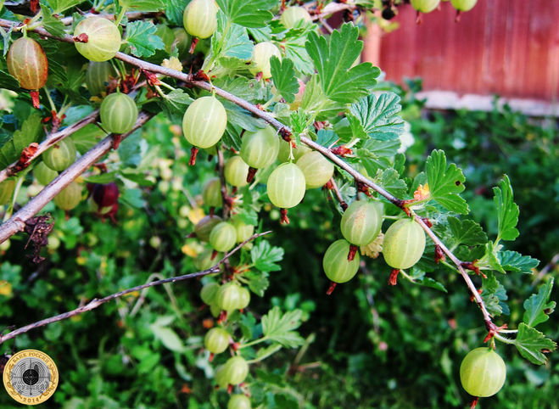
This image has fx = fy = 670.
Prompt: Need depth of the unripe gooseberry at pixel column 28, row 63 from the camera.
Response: roughly 251 millimetres

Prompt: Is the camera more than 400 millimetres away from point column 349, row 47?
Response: no

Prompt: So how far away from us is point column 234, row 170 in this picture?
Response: roughly 329 millimetres

